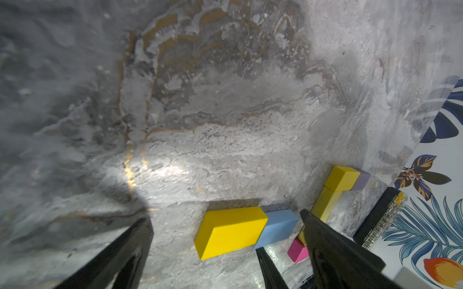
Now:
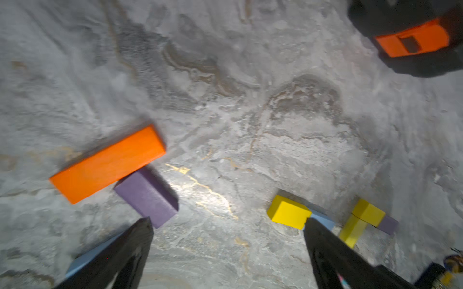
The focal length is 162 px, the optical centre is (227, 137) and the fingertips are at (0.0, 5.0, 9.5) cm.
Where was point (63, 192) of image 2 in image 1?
out of view
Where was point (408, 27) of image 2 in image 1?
out of view
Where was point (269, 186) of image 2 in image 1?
[200, 212]
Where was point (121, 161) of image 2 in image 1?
out of view
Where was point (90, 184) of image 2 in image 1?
out of view
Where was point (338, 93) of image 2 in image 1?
[304, 10]
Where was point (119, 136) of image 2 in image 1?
out of view
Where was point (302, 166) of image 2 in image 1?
[253, 162]
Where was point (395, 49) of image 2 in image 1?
out of view
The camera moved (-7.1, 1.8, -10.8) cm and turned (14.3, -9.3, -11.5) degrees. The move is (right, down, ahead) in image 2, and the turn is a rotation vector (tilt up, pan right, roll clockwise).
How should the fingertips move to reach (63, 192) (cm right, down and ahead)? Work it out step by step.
Same point in image 1: out of view, so can't triangulate
Estimated depth ≈ 14.0 cm
Right of the camera ≈ -14.2 cm
Down from the camera ≈ 4.5 cm
From the fingertips = (right, down, depth) - fingertips = (-14.2, 4.5, 14.0) - (0.0, 5.0, 9.5) = (-14.2, -0.5, 4.5) cm
Between the fingers? no
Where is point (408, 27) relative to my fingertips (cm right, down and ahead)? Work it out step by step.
Same point in image 1: out of view, so can't triangulate
Estimated depth ≈ 15.7 cm
Right of the camera ≈ 17.6 cm
Down from the camera ≈ -9.9 cm
From the fingertips = (right, down, depth) - fingertips = (17.6, -9.9, 15.7) - (0.0, 5.0, 9.5) = (17.6, -14.9, 6.2) cm
Between the fingers? no
